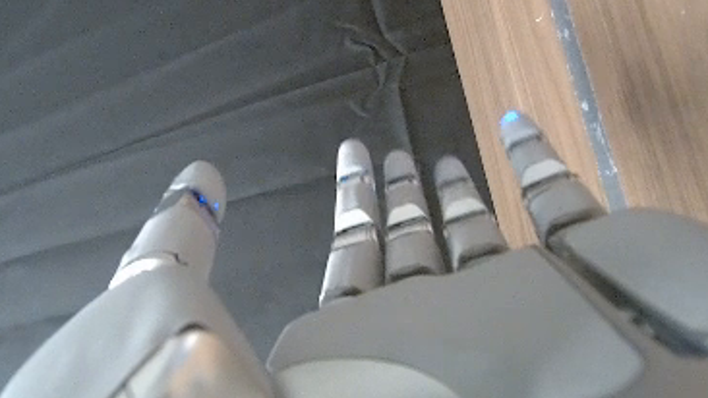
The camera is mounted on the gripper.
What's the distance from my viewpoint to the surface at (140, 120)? Around 0.506 meters.
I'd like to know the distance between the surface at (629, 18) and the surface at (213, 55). I get 0.438 meters.
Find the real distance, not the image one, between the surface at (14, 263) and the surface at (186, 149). About 0.253 meters.
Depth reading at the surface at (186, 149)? That's 0.497 meters.
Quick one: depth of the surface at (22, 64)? Roughly 0.532 meters.
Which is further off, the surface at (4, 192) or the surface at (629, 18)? I'd go with the surface at (4, 192).
